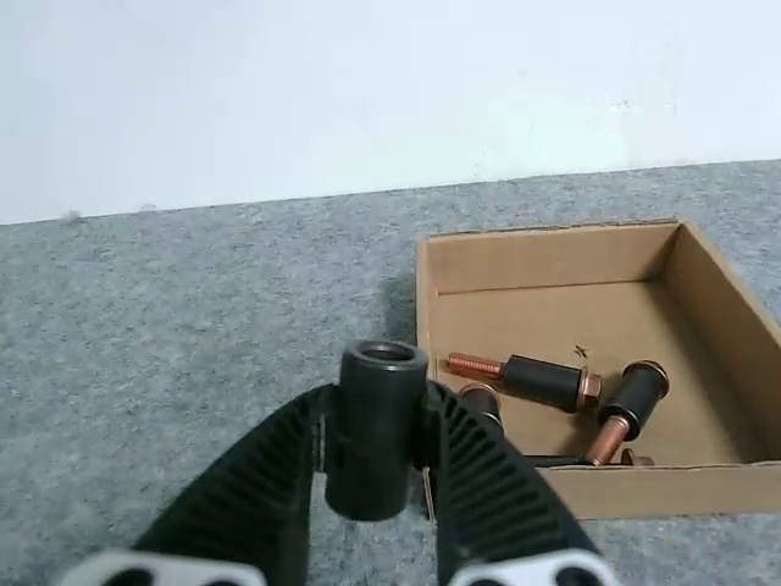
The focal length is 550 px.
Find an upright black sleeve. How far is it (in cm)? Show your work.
Position in the image: (372, 414)
Edges: (326, 421), (416, 438)
Size in pixels = sqrt((416 - 326)^2 + (438 - 421)^2) = 92 px
Real size ≈ 2.0 cm
Distance from the camera = focal length * real size / size in pixels = 550 * 2.0 / 92 = 12.0 cm
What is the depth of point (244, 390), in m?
0.283
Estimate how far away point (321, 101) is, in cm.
41.2
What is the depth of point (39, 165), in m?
0.426
